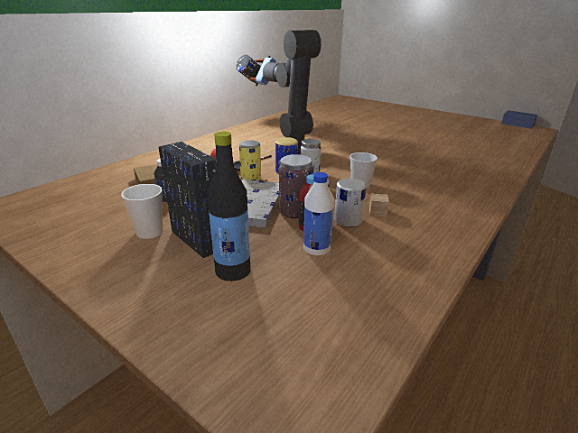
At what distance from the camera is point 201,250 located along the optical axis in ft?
2.825

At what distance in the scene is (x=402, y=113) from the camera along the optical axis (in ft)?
6.672

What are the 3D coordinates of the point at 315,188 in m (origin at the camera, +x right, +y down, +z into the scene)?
(0.057, -0.059, 0.825)

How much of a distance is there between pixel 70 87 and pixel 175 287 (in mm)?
808

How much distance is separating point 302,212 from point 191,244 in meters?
0.274

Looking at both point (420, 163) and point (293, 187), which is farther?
point (420, 163)

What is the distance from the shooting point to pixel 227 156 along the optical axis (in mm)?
694

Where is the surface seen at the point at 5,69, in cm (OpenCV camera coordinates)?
(-76.7, -40.0, 104.6)

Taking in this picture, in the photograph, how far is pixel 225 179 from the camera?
706 millimetres

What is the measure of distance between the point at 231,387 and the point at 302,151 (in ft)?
2.707

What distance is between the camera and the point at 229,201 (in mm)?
712

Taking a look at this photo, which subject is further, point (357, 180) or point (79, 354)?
point (79, 354)

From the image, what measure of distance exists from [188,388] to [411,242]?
1.989 ft

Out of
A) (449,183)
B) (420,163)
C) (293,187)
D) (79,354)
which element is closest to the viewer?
(293,187)

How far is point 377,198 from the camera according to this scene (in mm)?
1041

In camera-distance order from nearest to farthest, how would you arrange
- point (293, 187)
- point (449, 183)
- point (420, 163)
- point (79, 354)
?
1. point (293, 187)
2. point (449, 183)
3. point (420, 163)
4. point (79, 354)

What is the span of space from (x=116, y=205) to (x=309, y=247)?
58.4 centimetres

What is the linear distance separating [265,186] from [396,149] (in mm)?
647

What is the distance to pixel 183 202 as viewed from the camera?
852 mm

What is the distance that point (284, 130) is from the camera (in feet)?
4.592

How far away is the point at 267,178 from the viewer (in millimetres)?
1270

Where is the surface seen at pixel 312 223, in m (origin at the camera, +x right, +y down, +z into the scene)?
(0.051, 0.015, 0.849)
